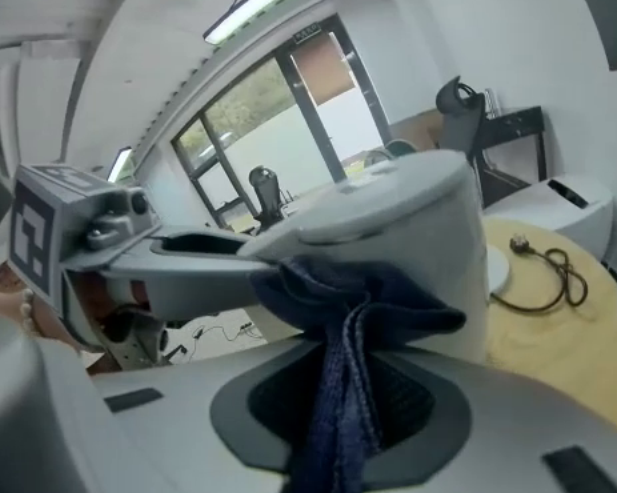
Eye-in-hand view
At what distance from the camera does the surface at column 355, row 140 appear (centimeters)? 236 centimeters
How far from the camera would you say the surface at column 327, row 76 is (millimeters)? 2006 millimeters
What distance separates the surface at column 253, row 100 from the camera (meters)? 2.46 meters
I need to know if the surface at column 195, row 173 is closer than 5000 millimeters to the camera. Yes
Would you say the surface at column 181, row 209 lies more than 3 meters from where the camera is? Yes
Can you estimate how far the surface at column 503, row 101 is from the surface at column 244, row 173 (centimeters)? 337 centimeters
